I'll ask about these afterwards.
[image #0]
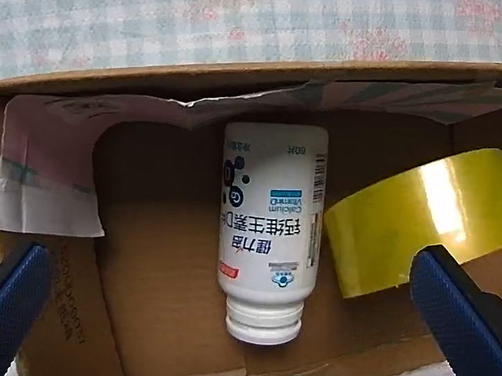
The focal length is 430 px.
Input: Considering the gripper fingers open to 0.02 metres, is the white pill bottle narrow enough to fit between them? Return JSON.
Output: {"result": false}
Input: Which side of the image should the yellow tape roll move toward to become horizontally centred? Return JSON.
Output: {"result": "left"}
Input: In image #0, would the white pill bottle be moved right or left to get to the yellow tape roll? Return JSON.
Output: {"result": "right"}
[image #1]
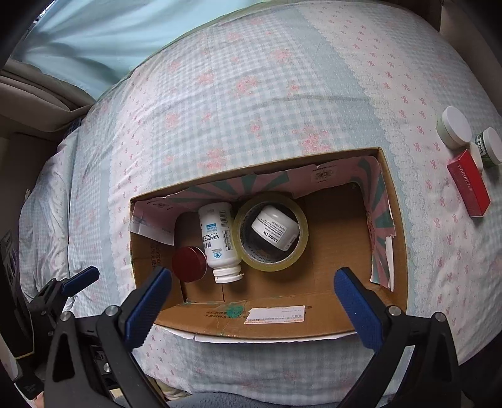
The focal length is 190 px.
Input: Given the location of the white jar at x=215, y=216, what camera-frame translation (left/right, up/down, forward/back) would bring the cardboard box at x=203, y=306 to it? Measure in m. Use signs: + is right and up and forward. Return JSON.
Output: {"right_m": 0.025, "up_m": 0.135, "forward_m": -0.009}
